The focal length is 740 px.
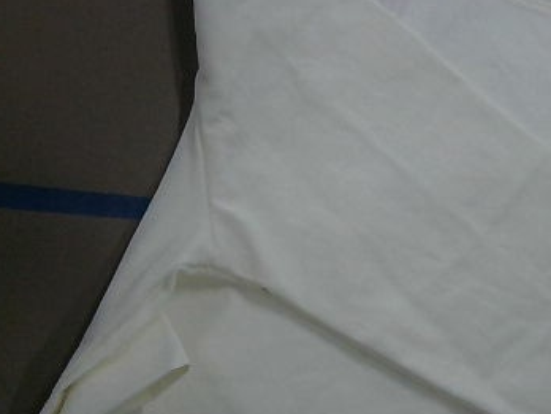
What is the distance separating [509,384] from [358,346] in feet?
0.255

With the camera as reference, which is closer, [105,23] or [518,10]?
[105,23]

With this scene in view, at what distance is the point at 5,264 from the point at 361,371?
0.502 feet

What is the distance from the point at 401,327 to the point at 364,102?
111 mm

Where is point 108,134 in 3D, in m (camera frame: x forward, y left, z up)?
(0.322, 0.070, 0.031)

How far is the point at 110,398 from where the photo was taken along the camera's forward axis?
0.935 ft

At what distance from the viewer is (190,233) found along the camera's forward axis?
12.61 inches

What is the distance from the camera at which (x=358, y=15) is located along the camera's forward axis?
0.371m

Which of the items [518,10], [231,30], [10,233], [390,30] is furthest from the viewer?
[518,10]

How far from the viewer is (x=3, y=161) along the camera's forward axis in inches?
12.13

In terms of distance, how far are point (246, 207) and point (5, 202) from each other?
96 millimetres

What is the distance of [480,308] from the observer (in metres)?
0.347

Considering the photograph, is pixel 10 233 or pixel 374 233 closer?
pixel 10 233

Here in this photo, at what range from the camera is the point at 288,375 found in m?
0.317

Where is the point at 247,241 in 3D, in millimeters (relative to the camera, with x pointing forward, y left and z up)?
(326, 12, -15)

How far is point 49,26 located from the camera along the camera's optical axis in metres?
0.327

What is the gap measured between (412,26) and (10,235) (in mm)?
218

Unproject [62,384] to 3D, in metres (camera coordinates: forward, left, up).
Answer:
(0.284, 0.078, -0.066)

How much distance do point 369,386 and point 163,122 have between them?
0.482ft

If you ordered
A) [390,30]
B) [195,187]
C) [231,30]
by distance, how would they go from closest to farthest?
[195,187] → [231,30] → [390,30]

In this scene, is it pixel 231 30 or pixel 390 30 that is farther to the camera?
pixel 390 30

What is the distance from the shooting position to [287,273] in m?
0.328

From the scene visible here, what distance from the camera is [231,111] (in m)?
0.339
